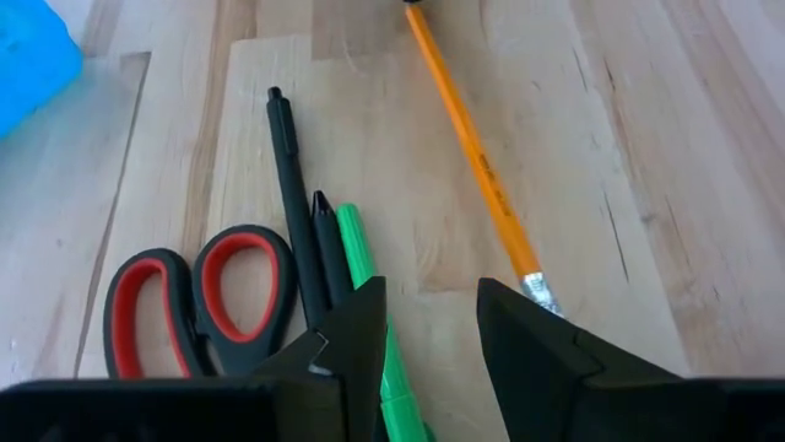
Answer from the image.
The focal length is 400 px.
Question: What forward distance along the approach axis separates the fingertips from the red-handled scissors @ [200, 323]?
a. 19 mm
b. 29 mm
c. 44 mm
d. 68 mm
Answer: b. 29 mm

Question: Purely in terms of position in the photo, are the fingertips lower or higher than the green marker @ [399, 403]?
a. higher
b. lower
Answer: a. higher

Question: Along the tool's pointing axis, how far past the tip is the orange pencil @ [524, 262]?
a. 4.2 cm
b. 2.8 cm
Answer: a. 4.2 cm

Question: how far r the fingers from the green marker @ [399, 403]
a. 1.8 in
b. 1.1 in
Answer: a. 1.8 in

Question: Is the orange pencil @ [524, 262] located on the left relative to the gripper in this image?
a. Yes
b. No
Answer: b. No

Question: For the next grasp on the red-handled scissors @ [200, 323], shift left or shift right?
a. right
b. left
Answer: b. left

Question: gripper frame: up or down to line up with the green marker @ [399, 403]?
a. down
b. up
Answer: a. down

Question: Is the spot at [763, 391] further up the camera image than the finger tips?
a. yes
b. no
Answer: b. no

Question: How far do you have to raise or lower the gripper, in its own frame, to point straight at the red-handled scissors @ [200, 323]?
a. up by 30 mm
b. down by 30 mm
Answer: b. down by 30 mm

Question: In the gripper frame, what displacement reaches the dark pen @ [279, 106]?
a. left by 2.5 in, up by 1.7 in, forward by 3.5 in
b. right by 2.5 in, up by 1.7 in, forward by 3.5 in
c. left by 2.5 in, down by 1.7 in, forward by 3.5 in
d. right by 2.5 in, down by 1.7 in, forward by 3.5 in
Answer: a. left by 2.5 in, up by 1.7 in, forward by 3.5 in

